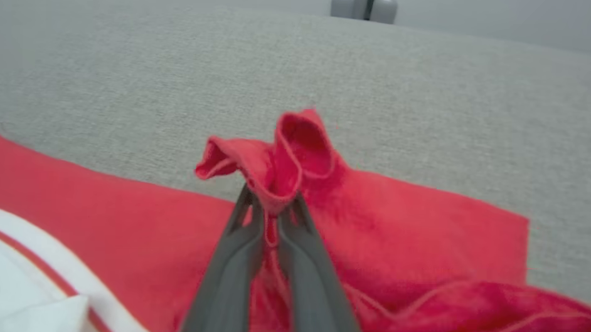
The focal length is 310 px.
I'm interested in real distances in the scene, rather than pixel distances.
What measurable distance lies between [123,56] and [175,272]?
0.662 feet

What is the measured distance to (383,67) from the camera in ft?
0.770

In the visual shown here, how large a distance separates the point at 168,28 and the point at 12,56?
0.454 feet

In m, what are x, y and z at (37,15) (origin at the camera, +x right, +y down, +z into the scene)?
(-0.270, -0.159, 0.298)

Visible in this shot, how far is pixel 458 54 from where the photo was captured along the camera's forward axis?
0.251 m

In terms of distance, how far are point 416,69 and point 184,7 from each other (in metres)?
0.235

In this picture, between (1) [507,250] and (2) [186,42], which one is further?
(2) [186,42]

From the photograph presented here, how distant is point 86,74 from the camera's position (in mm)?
228

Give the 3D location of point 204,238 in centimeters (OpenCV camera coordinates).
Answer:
(-4.1, 3.3, 13.5)

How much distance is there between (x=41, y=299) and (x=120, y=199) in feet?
0.176

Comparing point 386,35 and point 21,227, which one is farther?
point 386,35

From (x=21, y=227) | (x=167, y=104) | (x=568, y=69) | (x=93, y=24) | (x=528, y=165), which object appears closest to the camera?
(x=21, y=227)

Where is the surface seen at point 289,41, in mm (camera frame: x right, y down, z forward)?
(-5, -106, 261)

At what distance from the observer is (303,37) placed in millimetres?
264

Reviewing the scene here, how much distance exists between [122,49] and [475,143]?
27.4 cm

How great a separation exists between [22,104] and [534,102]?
0.361m

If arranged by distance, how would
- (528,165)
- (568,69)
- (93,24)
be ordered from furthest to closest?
(93,24), (568,69), (528,165)

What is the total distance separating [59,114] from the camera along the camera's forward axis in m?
0.201

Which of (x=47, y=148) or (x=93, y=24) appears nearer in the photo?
(x=47, y=148)

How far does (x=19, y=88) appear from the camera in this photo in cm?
21.9

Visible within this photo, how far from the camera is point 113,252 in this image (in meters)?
0.131

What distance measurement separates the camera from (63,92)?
21.6 centimetres

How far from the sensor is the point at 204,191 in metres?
0.164
